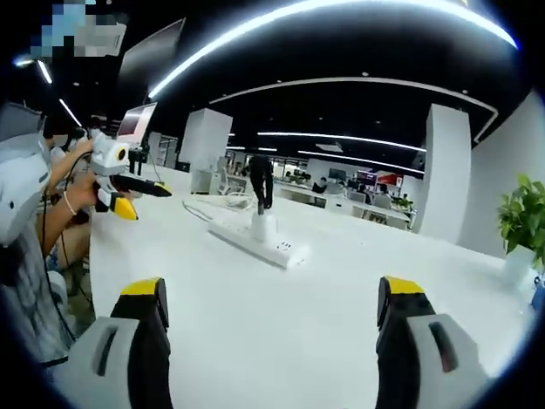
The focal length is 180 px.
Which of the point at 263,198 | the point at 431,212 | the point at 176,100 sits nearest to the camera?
the point at 263,198

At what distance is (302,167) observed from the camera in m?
5.118

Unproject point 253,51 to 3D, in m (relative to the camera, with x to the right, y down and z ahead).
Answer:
(-0.307, -2.420, 2.140)

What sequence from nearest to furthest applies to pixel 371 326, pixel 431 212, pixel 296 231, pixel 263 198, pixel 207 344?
pixel 207 344 → pixel 371 326 → pixel 263 198 → pixel 296 231 → pixel 431 212

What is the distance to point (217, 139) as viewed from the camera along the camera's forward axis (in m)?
4.739

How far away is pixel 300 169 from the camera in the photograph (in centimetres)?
511.4

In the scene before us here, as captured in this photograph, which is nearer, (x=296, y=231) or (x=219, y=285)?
(x=219, y=285)

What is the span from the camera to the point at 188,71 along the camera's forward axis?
278.7 centimetres

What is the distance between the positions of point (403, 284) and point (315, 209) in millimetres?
965

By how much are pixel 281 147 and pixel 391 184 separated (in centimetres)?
333.9

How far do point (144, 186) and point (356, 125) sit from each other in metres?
4.579

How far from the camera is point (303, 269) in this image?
0.294 metres

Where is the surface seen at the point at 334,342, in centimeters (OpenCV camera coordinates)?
(6.1, 13.7, 13.6)

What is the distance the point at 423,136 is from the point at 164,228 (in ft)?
15.510

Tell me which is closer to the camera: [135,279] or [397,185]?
[135,279]

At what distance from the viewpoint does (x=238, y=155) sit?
5321 millimetres

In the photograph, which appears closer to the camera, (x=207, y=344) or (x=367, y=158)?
(x=207, y=344)

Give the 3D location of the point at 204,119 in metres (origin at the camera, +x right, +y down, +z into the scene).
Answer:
(-1.860, -2.302, 4.399)

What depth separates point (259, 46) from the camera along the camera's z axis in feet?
6.629

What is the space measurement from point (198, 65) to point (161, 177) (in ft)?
8.046

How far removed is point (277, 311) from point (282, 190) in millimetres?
2932

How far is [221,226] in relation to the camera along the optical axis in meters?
0.368

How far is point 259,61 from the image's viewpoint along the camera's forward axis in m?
2.403
